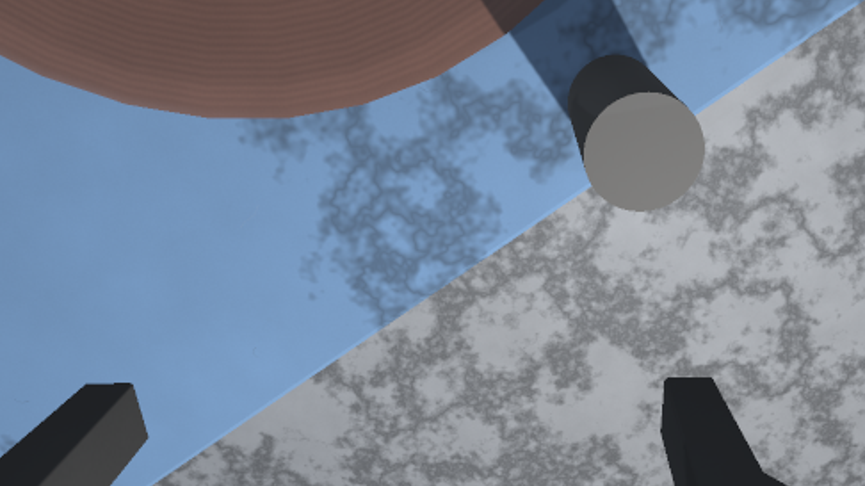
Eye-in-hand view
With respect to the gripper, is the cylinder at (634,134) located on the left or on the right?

right

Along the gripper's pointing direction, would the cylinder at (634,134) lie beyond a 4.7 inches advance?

no

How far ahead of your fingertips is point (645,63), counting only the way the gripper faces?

about 11.4 centimeters

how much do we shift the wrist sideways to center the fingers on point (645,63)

right 6.0 centimeters

